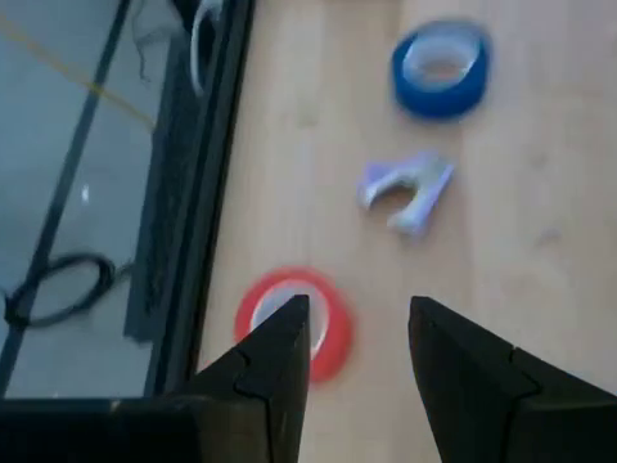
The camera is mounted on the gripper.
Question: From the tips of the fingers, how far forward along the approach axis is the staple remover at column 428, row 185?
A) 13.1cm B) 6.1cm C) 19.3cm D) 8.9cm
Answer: A

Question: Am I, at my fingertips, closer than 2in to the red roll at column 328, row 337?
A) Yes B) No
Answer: B

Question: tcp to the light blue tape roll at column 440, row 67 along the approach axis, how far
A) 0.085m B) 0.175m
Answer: B

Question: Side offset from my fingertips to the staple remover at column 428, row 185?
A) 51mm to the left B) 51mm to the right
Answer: B

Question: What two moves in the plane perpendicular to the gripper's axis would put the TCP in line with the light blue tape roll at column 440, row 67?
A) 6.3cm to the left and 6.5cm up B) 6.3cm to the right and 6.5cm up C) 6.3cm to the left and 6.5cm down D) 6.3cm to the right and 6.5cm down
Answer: B

